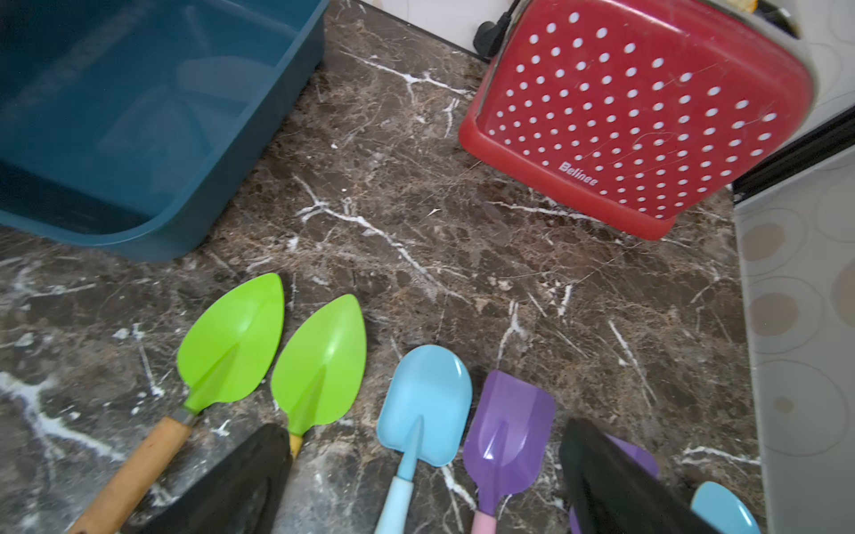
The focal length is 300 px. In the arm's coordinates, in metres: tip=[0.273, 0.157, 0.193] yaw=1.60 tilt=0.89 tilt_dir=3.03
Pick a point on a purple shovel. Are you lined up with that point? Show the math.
Purple shovel: pixel (515, 414)
Where the gripper would land if it went straight down: (391, 418)
Gap right in the picture: about 0.106 m
Gap up in the picture: about 0.004 m
Picture right, in the arm's axes = (cos(yaw), sin(yaw)) = (cos(1.60), sin(1.60)) = (-0.029, 1.000)
Picture up, in the arm's axes = (-sin(yaw), cos(yaw)) = (-1.000, -0.029)
Move = gap right * picture right + gap up * picture up = 0.106 * (-0.029, 1.000) + 0.004 * (-1.000, -0.029) = (-0.007, 0.106) m
Goal = tip + move = (0.273, 0.157) + (-0.007, 0.106) = (0.266, 0.263) m
Length of the move = sqrt((-0.007)^2 + 0.106^2) = 0.106 m
Lined up (within 0.02 m)? 0.106 >= 0.02, so no
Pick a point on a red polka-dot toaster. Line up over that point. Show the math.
Red polka-dot toaster: pixel (637, 101)
Where the gripper would land if it went straight down: (391, 418)
Gap right in the picture: about 0.187 m
Gap up in the picture: about 0.233 m
Picture right, in the arm's axes = (cos(yaw), sin(yaw)) = (cos(1.60), sin(1.60)) = (-0.029, 1.000)
Picture up, in the arm's axes = (-sin(yaw), cos(yaw)) = (-1.000, -0.029)
Move = gap right * picture right + gap up * picture up = 0.187 * (-0.029, 1.000) + 0.233 * (-1.000, -0.029) = (-0.238, 0.180) m
Goal = tip + move = (0.273, 0.157) + (-0.238, 0.180) = (0.035, 0.337) m
Length of the move = sqrt((-0.238)^2 + 0.180^2) = 0.298 m
Lined up already (within 0.02 m)? 0.298 >= 0.02, so no
